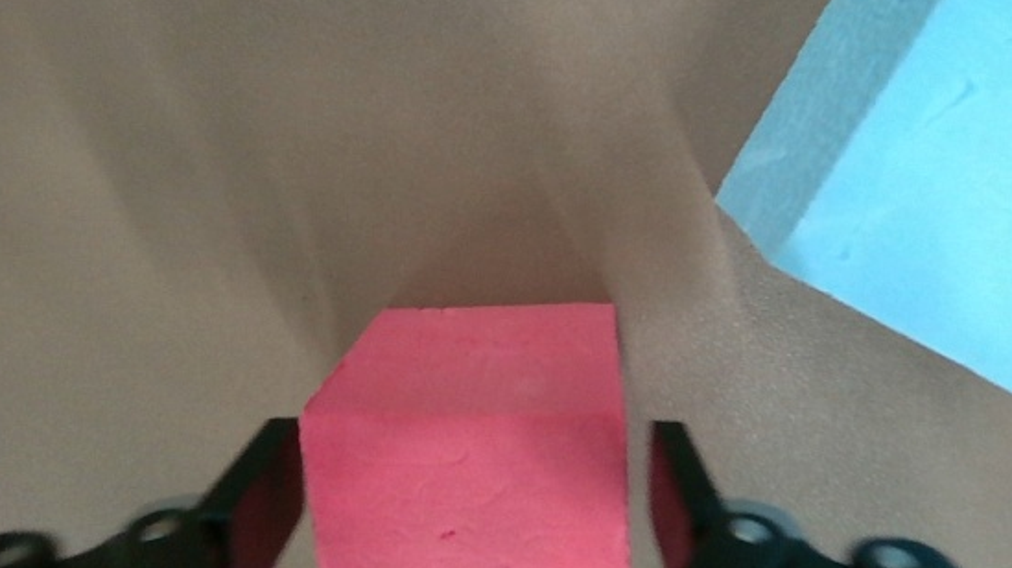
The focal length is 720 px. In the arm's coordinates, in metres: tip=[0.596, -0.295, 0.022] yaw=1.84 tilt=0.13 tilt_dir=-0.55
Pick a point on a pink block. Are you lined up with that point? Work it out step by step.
Pink block: at (463, 437)
Going straight down, the gripper lands at: (475, 471)
Gap right in the picture ≈ 0.004 m
Gap up in the picture ≈ 0.026 m
Picture right, in the arm's axes = (cos(yaw), sin(yaw)) = (cos(1.84), sin(1.84)) = (-0.266, 0.964)
Picture up, in the arm's axes = (-sin(yaw), cos(yaw)) = (-0.964, -0.266)
Move = gap right × picture right + gap up × picture up = 0.004 × (-0.266, 0.964) + 0.026 × (-0.964, -0.266) = (-0.026, -0.003) m
Goal = tip + move = (0.596, -0.295) + (-0.026, -0.003) = (0.570, -0.298) m
Length of the move = √((-0.026)² + (-0.003)²) = 0.026 m
Lined up (within 0.02 m)? 0.026 ≥ 0.02, so no
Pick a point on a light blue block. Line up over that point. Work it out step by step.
Light blue block: at (917, 174)
Going straight down, the gripper lands at: (475, 471)
Gap right in the picture ≈ 0.078 m
Gap up in the picture ≈ 0.074 m
Picture right, in the arm's axes = (cos(yaw), sin(yaw)) = (cos(1.84), sin(1.84)) = (-0.266, 0.964)
Picture up, in the arm's axes = (-sin(yaw), cos(yaw)) = (-0.964, -0.266)
Move = gap right × picture right + gap up × picture up = 0.078 × (-0.266, 0.964) + 0.074 × (-0.964, -0.266) = (-0.092, 0.056) m
Goal = tip + move = (0.596, -0.295) + (-0.092, 0.056) = (0.504, -0.239) m
Length of the move = √((-0.092)² + 0.056²) = 0.108 m
Lined up already (within 0.02 m)? 0.108 ≥ 0.02, so no
